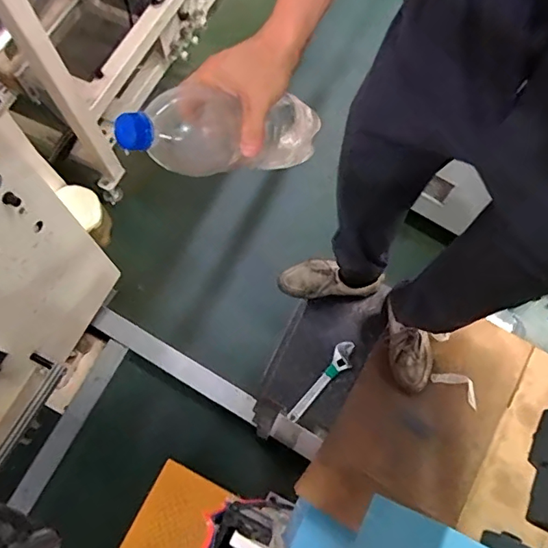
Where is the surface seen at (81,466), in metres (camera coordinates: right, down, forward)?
(-0.868, 0.868, 2.197)

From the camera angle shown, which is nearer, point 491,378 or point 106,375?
point 491,378

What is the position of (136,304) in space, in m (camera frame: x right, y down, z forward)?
(-0.703, 0.158, 2.495)

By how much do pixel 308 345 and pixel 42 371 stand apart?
146.6 centimetres

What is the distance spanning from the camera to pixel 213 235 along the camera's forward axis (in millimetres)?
2691

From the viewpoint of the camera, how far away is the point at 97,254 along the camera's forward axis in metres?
2.170

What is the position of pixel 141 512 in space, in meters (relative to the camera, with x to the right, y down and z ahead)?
(-0.522, 0.942, 1.924)

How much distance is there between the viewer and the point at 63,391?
2338 mm

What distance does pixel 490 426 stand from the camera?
3.958 feet

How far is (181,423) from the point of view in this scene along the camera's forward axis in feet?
7.624

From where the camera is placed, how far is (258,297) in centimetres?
248.5

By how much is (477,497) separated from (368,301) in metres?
0.526

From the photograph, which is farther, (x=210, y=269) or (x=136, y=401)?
(x=210, y=269)

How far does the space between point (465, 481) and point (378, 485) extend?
0.676 feet

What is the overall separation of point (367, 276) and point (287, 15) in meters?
0.797

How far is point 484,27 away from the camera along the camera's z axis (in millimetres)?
543

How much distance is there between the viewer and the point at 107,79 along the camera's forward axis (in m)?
2.378

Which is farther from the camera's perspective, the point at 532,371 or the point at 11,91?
the point at 11,91

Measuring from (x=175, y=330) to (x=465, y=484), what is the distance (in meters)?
1.598

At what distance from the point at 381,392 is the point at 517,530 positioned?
41.0cm

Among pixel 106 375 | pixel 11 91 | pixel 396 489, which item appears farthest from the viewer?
pixel 106 375

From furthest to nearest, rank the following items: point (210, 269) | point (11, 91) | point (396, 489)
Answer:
point (210, 269) > point (11, 91) > point (396, 489)

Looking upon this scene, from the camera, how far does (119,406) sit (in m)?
2.302
